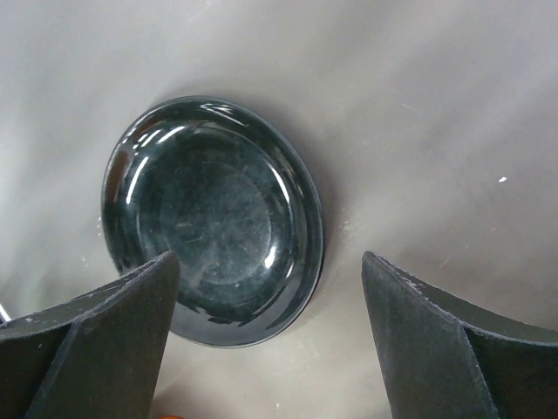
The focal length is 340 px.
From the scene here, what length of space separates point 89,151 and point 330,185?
0.174 metres

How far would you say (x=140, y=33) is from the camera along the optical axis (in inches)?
8.14

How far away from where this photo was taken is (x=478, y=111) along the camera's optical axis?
15.1 cm

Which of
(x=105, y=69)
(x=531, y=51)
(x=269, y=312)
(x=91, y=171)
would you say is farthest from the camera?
(x=91, y=171)

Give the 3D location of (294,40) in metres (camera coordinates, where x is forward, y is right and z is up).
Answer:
(0.175, 0.008, 0.088)

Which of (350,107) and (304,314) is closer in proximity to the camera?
(350,107)

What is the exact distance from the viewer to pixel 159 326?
4.76 inches

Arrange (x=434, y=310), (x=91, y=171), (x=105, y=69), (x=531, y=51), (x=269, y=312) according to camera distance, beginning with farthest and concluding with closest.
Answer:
(x=91, y=171)
(x=105, y=69)
(x=269, y=312)
(x=531, y=51)
(x=434, y=310)

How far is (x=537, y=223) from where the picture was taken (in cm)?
15.1

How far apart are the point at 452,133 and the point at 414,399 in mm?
116

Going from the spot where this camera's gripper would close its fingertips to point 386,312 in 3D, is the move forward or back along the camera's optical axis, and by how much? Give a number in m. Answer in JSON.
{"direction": "back", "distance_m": 0.033}

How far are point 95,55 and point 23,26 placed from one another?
2.75 inches

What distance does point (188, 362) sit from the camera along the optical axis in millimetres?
244

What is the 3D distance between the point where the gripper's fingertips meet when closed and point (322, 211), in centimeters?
4.1

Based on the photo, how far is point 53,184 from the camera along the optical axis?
0.849 feet

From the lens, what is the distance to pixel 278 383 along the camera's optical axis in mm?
218

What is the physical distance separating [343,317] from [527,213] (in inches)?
4.09

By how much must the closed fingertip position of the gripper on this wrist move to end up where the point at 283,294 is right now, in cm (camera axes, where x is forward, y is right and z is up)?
(3.6, 0.6, -2.4)

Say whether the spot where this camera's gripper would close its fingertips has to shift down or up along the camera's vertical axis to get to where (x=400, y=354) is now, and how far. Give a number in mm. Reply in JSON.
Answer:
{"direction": "down", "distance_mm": 23}

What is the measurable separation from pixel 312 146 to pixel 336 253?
0.060 metres

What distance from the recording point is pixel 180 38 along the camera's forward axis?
198 mm

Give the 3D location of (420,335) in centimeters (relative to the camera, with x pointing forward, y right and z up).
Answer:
(9.0, 3.8, -3.3)

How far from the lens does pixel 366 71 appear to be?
16.5 cm

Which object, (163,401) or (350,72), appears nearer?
(350,72)

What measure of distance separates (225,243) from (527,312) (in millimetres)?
159

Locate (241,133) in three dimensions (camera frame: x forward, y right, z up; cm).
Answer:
(18.3, -2.0, 4.2)

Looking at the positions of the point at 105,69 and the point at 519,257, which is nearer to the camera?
the point at 519,257
